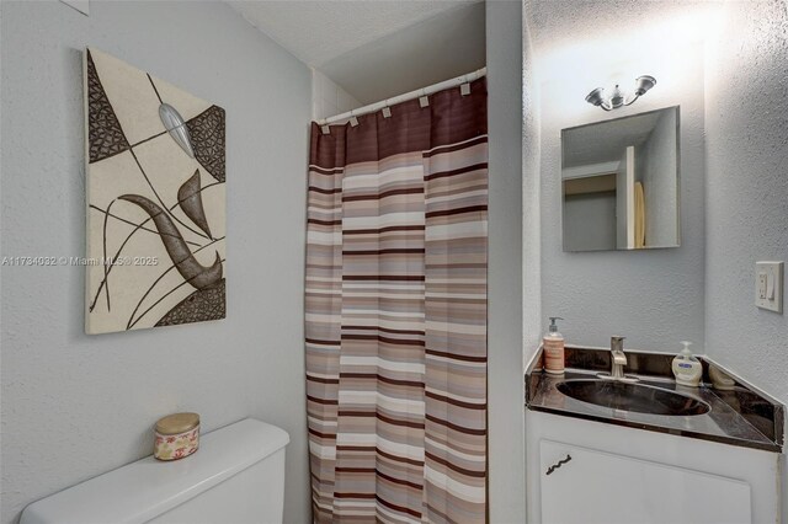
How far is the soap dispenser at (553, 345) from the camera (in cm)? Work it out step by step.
Edges: (553, 317), (553, 374)
Real span ≈ 23.0 cm
Span in the image = 374 − 317 = 57 px
Focal length ≈ 340 px
Distance = focal length × real span ÷ span in the image = 340 × 23.0 ÷ 57 = 137.2 cm
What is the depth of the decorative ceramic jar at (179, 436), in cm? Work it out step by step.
Edges: (176, 412), (176, 460)
Real span ≈ 13.4 cm
Span in the image = 460 − 412 = 48 px
Distance = focal length × real span ÷ span in the image = 340 × 13.4 ÷ 48 = 94.9 cm
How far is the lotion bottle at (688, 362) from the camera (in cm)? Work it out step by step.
Edges: (687, 341), (687, 386)
Real span ≈ 16.5 cm
Span in the image = 386 − 341 = 45 px
Distance = focal length × real span ÷ span in the image = 340 × 16.5 ÷ 45 = 124.7 cm
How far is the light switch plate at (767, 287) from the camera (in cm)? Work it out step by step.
Edges: (770, 261), (769, 311)
Real span ≈ 12.7 cm
Span in the image = √((770 − 769)² + (311 − 261)²) = 50 px
Distance = focal length × real span ÷ span in the image = 340 × 12.7 ÷ 50 = 86.4 cm
